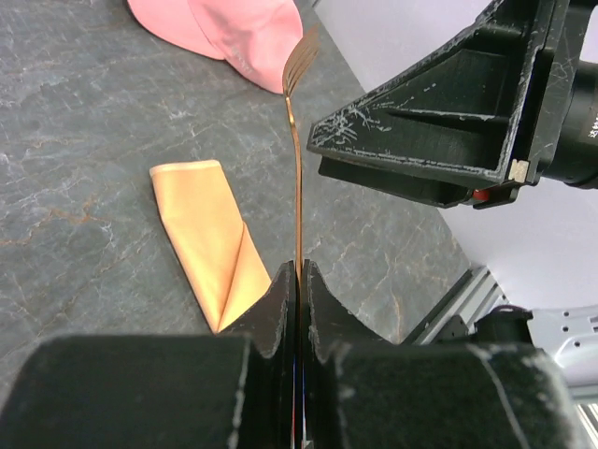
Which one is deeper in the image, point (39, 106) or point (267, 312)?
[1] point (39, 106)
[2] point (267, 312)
[1]

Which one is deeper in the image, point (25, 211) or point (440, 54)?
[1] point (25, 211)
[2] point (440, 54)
[1]

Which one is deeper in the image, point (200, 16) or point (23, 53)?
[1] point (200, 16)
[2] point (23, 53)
[1]

